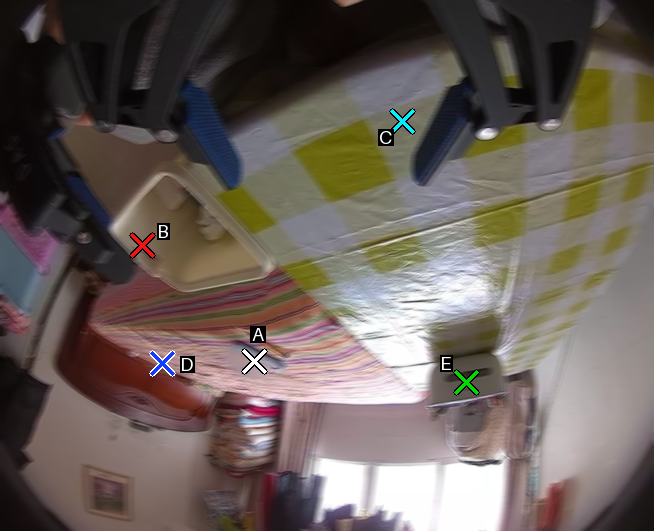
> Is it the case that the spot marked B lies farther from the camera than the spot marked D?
nope
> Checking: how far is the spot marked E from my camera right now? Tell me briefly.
Approximately 45.0 cm.
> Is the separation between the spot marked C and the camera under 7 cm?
nope
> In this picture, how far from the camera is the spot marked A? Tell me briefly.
Roughly 56.5 cm.
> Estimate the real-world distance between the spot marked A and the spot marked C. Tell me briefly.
It's about 59.7 cm.
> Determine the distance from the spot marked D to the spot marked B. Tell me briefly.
I get 166.1 cm.
